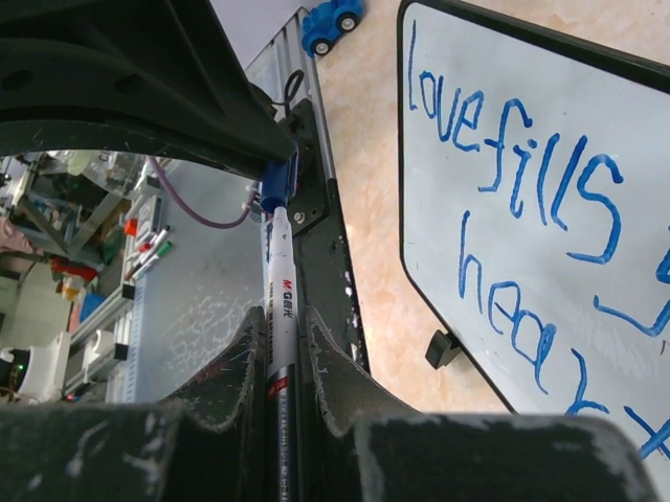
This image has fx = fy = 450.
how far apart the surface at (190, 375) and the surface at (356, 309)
Somewhere around 29.3cm.
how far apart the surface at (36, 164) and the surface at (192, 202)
Somewhere around 260.8cm.
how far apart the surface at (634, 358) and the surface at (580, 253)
Somewhere around 4.3cm.
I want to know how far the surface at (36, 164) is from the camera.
It's roughly 273.3cm from the lens.
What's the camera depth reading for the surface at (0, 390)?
It's about 85.9cm away.
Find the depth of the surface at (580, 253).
Approximately 18.7cm.
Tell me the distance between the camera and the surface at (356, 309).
The surface at (356, 309) sits about 43.7cm away.
